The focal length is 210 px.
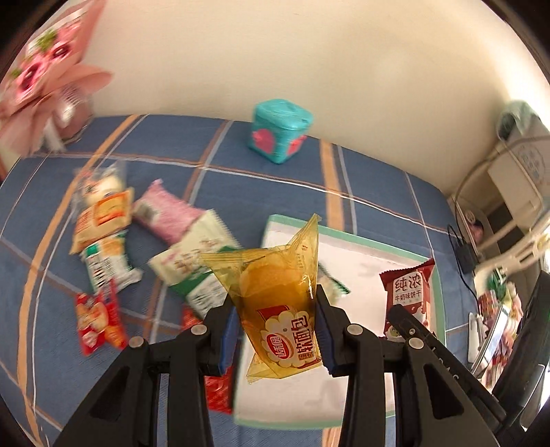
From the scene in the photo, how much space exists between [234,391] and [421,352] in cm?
17.9

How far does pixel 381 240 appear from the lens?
306 millimetres

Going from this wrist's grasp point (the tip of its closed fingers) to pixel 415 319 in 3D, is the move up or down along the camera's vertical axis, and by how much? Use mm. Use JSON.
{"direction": "down", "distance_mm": 32}

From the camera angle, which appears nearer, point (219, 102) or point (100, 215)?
point (100, 215)

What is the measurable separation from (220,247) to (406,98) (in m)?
0.477

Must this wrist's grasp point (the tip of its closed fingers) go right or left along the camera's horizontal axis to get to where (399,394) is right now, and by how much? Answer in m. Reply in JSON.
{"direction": "right", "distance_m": 0.047}

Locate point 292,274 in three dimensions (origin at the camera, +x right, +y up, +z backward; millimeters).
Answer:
(9, -18, -100)

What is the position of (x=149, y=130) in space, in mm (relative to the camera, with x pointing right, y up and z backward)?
(-241, 206, -322)

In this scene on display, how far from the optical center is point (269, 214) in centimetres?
28.0

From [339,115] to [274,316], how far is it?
437 millimetres

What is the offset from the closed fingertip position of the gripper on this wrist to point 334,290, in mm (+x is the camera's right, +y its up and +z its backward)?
(69, -26, -95)

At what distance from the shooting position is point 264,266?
102 mm

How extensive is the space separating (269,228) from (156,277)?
0.467 ft

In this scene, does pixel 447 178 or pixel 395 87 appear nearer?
pixel 395 87

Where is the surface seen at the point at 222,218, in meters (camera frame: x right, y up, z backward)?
(-0.065, 0.022, -0.260)

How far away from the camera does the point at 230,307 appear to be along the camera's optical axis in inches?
3.71

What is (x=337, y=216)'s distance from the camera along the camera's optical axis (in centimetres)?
30.5

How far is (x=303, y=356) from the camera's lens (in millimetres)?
104

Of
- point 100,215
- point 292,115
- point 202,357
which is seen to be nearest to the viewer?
point 202,357

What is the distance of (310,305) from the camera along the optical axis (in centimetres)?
10.1

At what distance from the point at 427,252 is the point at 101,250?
51.4 centimetres

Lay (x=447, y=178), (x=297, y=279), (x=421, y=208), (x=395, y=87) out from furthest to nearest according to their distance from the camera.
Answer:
(x=447, y=178) → (x=421, y=208) → (x=395, y=87) → (x=297, y=279)

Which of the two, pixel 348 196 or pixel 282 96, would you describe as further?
pixel 282 96

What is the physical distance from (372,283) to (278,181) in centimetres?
20.4

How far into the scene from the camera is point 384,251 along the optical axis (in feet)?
0.918

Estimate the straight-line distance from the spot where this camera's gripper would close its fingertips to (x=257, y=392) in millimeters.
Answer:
133

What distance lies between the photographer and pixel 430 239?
13.82 inches
